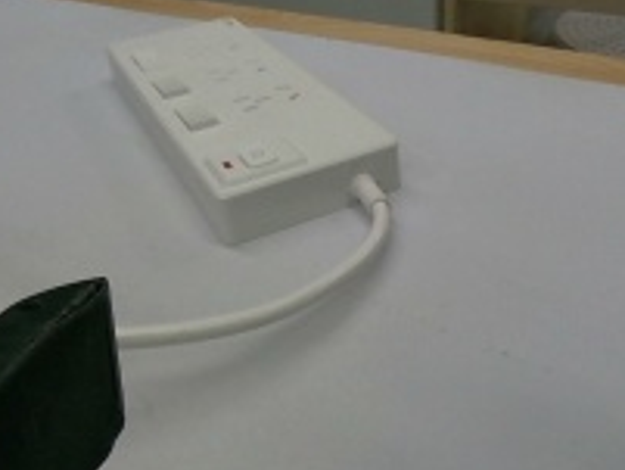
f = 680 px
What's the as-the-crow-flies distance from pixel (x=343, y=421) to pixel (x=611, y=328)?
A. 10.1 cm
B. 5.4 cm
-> A
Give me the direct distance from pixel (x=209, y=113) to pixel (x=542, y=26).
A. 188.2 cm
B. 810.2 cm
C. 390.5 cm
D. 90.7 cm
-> A
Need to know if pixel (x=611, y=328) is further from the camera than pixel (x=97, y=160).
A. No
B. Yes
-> A
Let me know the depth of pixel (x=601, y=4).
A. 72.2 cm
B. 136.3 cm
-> B
